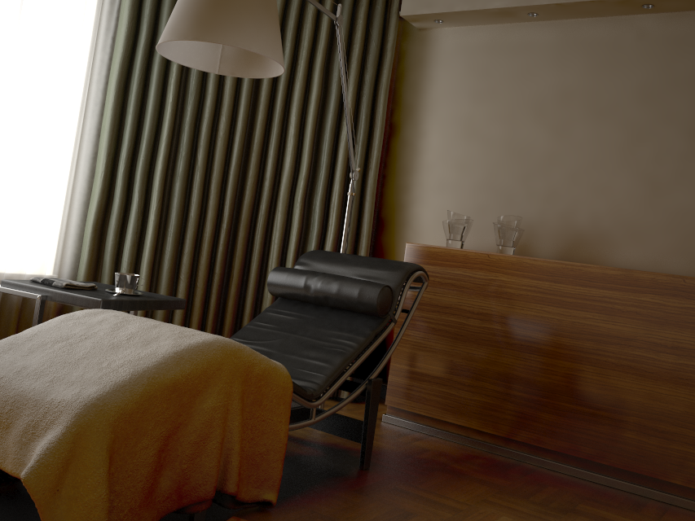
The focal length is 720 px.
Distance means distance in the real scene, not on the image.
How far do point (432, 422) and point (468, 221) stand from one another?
3.26 ft

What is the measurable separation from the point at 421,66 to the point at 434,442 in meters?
2.11

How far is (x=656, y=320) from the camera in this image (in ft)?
9.77

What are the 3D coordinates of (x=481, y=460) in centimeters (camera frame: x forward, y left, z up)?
(318, -58, -86)

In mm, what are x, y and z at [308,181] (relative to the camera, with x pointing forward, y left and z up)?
(3954, 216, 439)

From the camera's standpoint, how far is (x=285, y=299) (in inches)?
124

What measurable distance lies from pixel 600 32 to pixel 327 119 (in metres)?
1.49

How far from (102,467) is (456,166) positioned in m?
2.75

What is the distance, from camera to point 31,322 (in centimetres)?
358

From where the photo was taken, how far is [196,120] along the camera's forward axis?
3.85m

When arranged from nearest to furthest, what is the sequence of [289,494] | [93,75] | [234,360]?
1. [234,360]
2. [289,494]
3. [93,75]

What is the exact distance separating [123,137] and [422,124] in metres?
1.66

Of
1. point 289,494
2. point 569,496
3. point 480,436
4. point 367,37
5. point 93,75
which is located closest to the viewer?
point 289,494

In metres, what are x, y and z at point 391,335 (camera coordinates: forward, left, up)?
(4.13, -0.25, -0.42)

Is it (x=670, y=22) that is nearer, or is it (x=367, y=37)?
(x=670, y=22)

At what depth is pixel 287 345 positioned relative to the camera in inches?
111

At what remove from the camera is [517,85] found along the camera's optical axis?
3.81m

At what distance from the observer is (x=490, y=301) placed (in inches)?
132

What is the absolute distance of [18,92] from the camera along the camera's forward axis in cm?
337

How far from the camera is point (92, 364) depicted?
1905mm

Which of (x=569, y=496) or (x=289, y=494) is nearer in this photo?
(x=289, y=494)

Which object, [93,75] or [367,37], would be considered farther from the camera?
[367,37]

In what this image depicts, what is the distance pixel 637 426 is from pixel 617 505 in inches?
13.9
